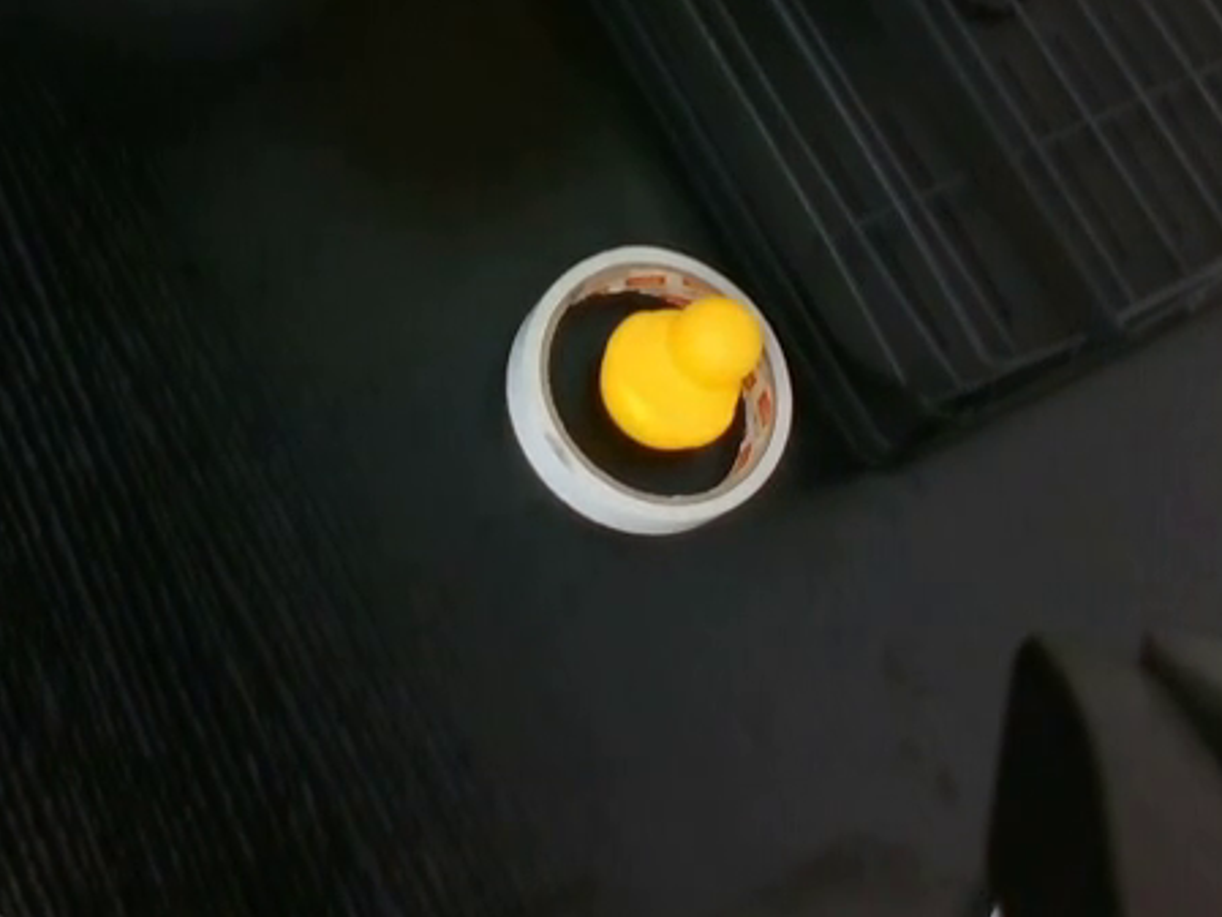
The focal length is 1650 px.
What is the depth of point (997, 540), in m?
0.563
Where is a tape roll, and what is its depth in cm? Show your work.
Position in the image: (635, 270)
Edge pixels: (548, 293), (750, 495)
Size in the image = √((750 − 548)² + (495 − 293)²) = 286 px
Real size ≈ 9.0 cm
Distance = focal length × real size / size in the image = 1650 × 9.0 / 286 = 51.9 cm
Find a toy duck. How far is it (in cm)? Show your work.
Position in the image: (673, 374)
Edge pixels: (642, 441), (708, 297)
Size in the image = √((708 − 642)² + (441 − 297)²) = 158 px
Real size ≈ 5.0 cm
Distance = focal length × real size / size in the image = 1650 × 5.0 / 158 = 52.2 cm
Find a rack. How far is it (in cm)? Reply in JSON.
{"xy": [951, 61], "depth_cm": 47.1}
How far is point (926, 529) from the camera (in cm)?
55.6
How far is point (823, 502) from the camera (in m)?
0.547
